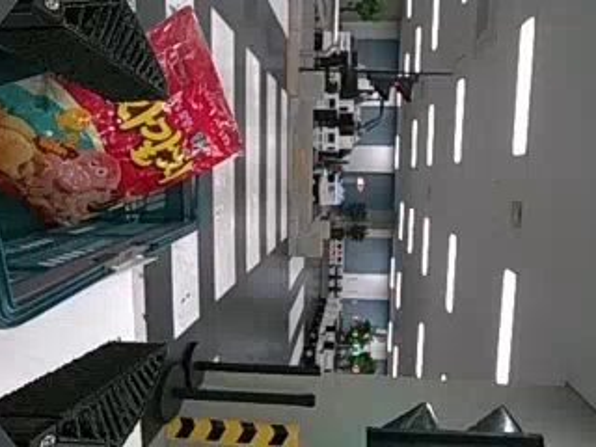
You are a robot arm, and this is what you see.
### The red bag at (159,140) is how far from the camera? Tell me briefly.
From the viewpoint of this photo, the red bag at (159,140) is 0.41 metres away.

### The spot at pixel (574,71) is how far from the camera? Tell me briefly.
From the viewpoint of this photo, the spot at pixel (574,71) is 2.89 metres away.

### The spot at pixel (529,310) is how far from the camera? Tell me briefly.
From the viewpoint of this photo, the spot at pixel (529,310) is 3.51 metres away.

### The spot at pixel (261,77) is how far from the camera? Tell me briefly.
From the viewpoint of this photo, the spot at pixel (261,77) is 4.59 metres away.

